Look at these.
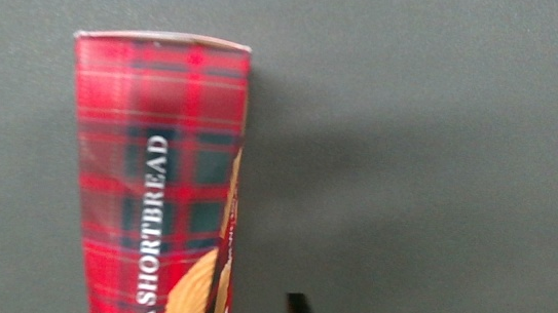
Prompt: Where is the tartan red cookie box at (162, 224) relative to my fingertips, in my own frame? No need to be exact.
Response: Approximately 0.00 m to the left, 0.05 m up and 0.06 m back.

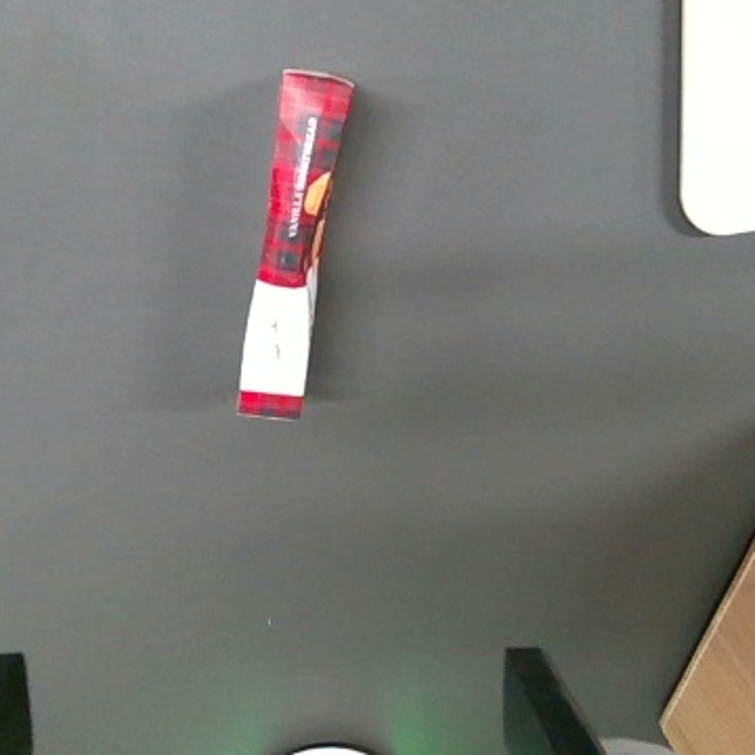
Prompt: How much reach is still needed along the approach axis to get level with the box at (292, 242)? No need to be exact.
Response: Estimated 0.33 m.

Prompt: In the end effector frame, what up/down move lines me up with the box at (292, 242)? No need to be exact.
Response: 0.09 m up in the wrist view.

